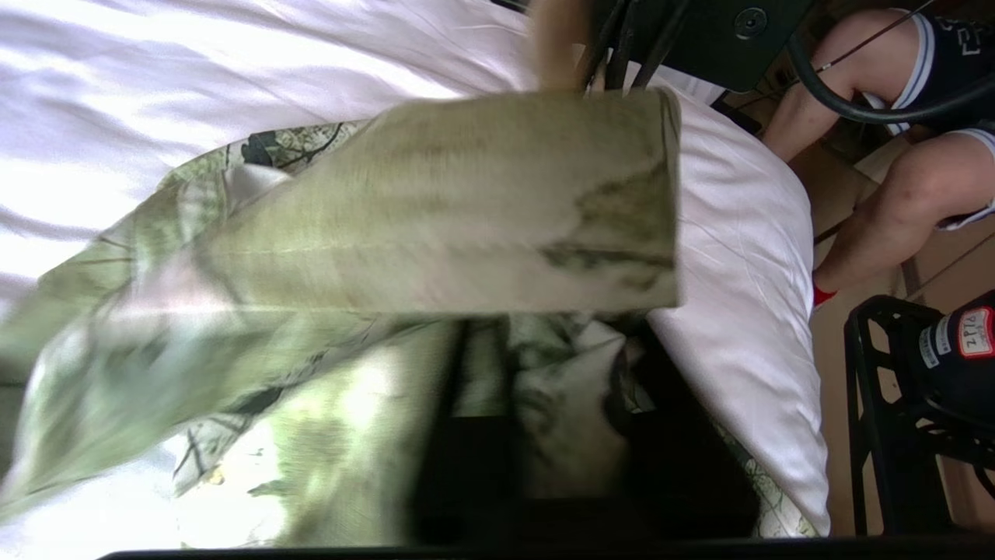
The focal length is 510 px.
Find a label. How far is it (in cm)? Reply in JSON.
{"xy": [975, 320], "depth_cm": 35.6}
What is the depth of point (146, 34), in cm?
29.0
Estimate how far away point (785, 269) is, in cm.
41.7
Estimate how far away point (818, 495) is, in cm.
33.0
